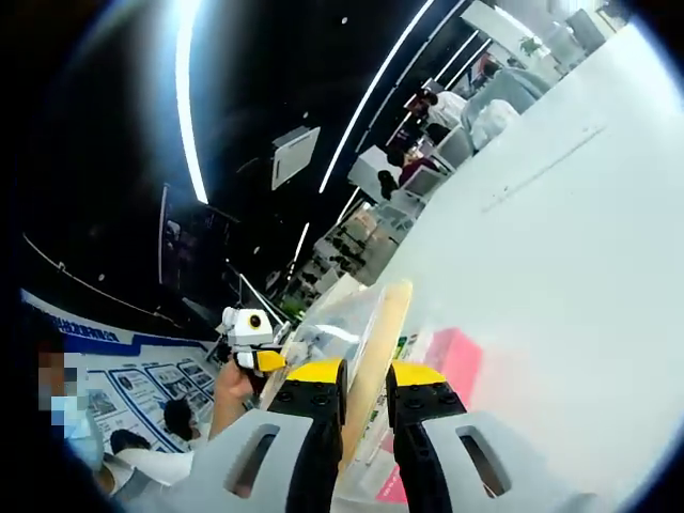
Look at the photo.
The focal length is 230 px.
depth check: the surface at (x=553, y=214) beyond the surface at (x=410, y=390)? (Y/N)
Y
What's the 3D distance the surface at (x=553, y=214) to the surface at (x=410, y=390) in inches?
8.5
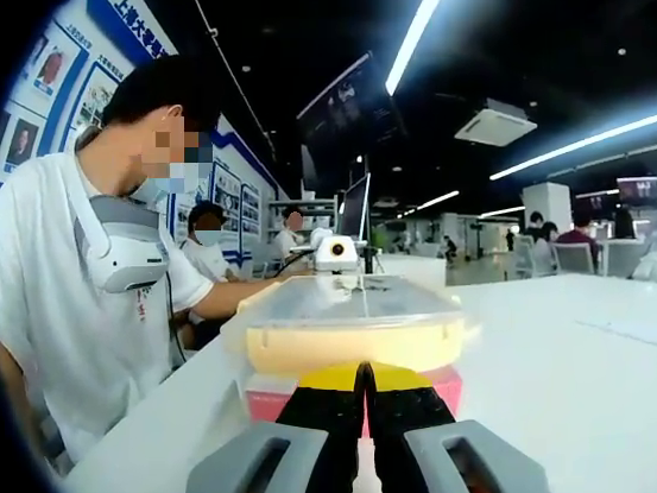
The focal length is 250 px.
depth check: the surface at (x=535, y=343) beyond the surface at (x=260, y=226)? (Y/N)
N
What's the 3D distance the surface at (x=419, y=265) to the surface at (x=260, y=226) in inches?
135.7
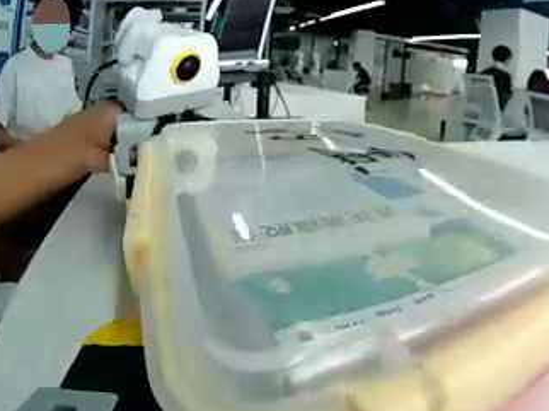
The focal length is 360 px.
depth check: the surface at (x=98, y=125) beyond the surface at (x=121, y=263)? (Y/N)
Y
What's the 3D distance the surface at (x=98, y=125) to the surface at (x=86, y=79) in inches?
166.6
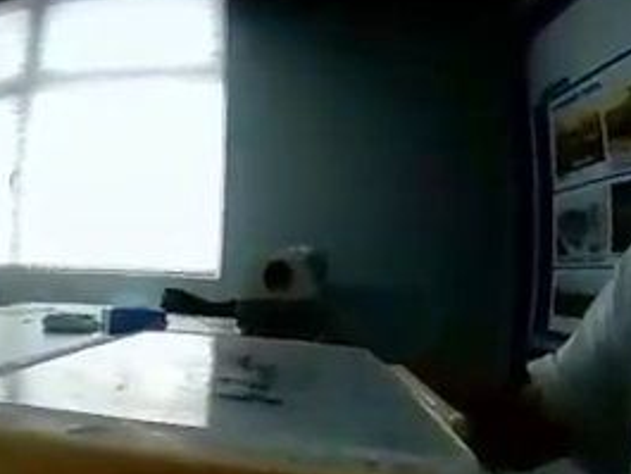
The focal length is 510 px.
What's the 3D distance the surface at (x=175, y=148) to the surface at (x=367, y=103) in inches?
41.6
